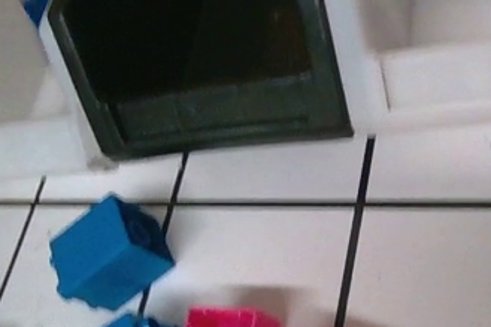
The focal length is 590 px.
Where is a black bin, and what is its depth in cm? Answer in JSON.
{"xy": [200, 15], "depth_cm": 31.9}
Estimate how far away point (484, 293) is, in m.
0.209
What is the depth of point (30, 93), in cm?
35.8
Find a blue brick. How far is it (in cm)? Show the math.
Location: (111, 250)
Opposite edges: (60, 295), (154, 219)
Size in pixels = √((154 - 60)² + (295 - 219)²) = 121 px
Physical size ≈ 5.3 cm
Distance = focal length × physical size / size in pixels = 590 × 5.3 / 121 = 25.8 cm
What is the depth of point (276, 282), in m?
0.245
